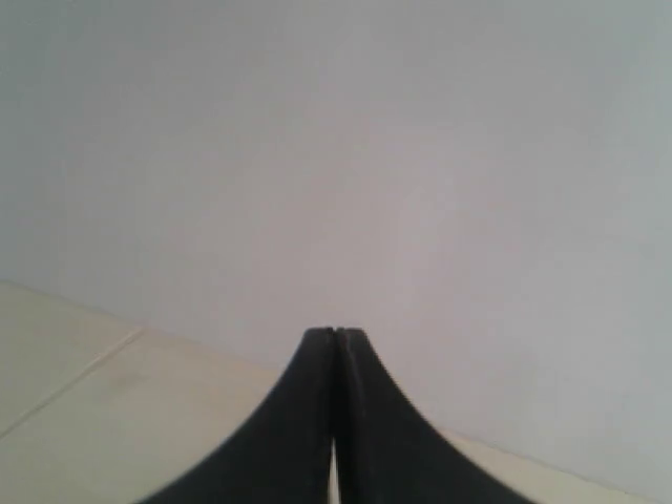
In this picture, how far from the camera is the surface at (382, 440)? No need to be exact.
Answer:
approximately 3 inches
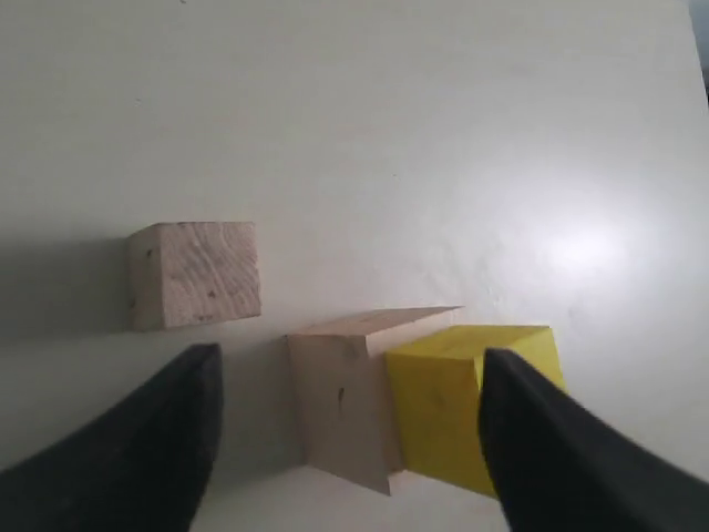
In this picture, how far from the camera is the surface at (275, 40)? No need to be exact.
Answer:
approximately 15 inches
